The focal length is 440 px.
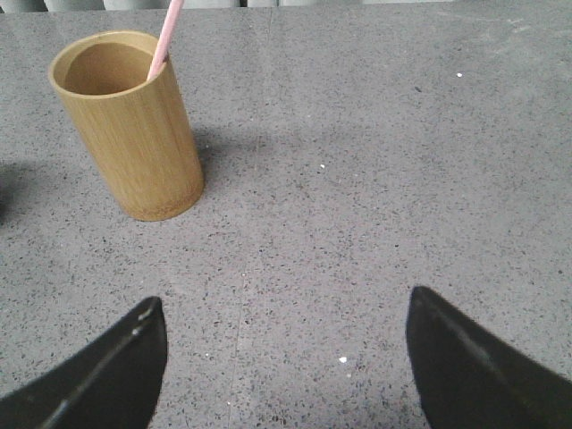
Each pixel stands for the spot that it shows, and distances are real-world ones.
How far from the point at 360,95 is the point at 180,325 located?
30.1cm

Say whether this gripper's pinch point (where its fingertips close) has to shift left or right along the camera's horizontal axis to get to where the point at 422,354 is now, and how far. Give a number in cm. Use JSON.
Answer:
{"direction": "right", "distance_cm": 3.0}

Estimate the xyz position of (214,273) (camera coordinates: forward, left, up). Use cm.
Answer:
(33.9, 5.3, -5.4)

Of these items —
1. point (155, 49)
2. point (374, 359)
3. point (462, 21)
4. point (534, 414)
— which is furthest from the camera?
point (462, 21)

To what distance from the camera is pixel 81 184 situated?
40.4cm

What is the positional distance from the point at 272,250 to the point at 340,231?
5.9 cm

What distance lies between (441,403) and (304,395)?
204 millimetres

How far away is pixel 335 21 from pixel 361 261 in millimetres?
360

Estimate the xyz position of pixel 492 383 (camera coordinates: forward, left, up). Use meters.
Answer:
(0.072, -0.034, -0.029)

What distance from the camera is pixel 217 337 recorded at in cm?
30.7

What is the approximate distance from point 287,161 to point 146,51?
0.156 meters

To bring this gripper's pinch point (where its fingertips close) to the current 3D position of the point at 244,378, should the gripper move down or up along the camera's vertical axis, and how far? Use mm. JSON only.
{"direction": "down", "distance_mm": 82}

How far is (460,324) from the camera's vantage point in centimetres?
9.1

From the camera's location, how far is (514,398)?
0.066 m

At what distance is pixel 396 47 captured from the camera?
1.725ft

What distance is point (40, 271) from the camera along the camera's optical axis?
34.7cm

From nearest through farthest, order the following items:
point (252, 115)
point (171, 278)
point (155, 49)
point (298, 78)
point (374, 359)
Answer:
point (374, 359) < point (155, 49) < point (171, 278) < point (252, 115) < point (298, 78)

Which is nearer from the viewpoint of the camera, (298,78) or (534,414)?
(534,414)

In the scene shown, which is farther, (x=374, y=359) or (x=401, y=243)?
(x=401, y=243)

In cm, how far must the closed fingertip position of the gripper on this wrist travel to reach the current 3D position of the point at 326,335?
19.9

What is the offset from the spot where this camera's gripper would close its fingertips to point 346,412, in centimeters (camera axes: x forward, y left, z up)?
(15.7, -3.6, -9.7)

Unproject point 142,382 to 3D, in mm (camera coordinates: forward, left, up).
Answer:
(94, 30, -38)

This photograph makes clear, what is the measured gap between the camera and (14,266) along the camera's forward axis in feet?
1.152

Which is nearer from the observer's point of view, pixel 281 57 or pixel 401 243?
pixel 401 243

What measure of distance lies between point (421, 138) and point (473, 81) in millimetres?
111

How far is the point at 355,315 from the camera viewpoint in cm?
31.3

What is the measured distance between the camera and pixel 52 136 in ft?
1.472
